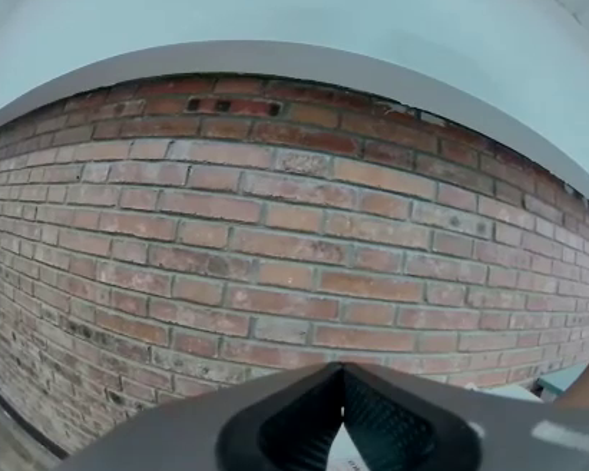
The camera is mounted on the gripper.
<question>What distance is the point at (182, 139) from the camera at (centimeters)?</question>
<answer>45.6</answer>
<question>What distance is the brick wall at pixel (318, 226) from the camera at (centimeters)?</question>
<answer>42.3</answer>
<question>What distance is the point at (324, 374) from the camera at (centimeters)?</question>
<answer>8.6</answer>
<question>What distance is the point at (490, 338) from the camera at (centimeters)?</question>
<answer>37.0</answer>
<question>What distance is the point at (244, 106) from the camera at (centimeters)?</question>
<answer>45.2</answer>
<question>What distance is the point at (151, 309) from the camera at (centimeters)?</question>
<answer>43.4</answer>
